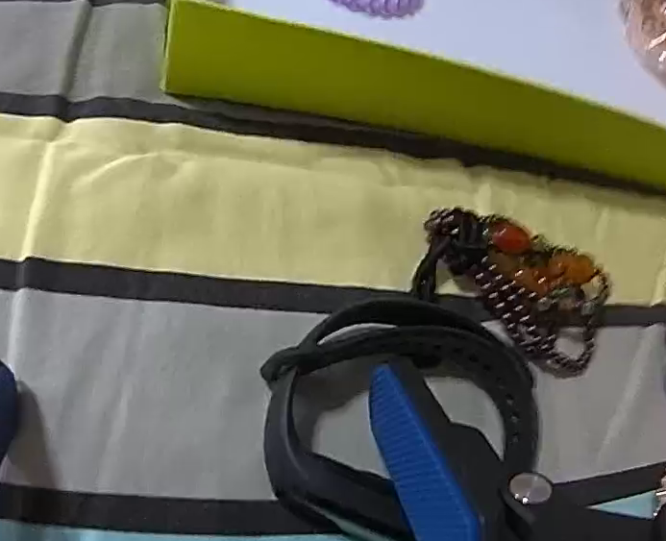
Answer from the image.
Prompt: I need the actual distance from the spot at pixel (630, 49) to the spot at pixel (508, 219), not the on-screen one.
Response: I'd say 6.5 inches.

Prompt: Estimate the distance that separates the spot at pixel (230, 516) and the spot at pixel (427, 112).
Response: Best guess: 4.7 inches.

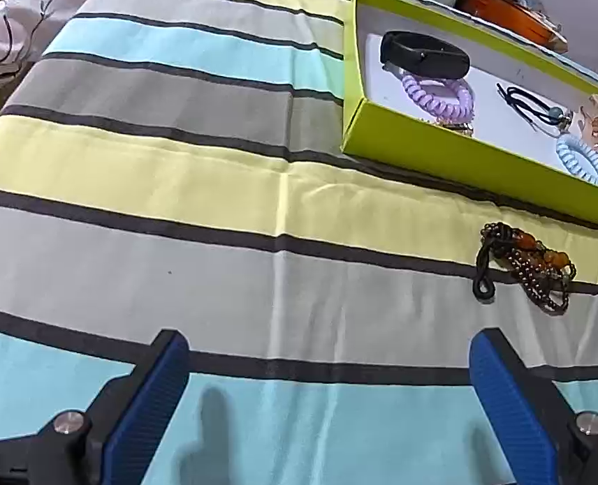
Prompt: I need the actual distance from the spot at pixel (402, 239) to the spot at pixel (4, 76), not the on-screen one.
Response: I'd say 16.7 inches.

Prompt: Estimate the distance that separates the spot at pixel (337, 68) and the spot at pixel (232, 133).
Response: Best guess: 3.7 inches.

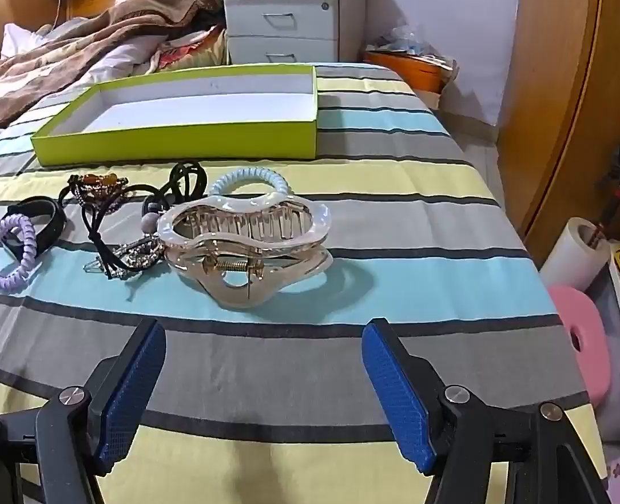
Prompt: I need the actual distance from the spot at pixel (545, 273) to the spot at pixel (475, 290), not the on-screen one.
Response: I'd say 27.8 inches.

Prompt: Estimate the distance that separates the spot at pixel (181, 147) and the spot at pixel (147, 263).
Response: Best guess: 4.7 inches.

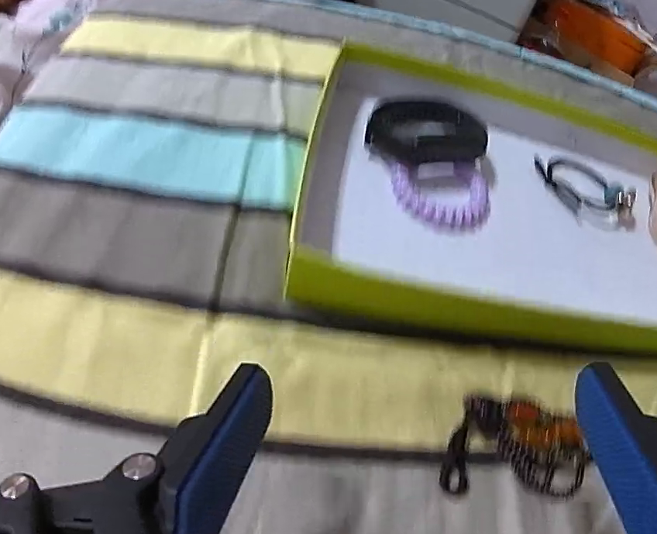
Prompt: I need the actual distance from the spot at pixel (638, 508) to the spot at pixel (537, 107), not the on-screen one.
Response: I'd say 10.0 inches.

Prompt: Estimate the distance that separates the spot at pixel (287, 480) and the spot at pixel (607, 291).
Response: Best guess: 7.2 inches.

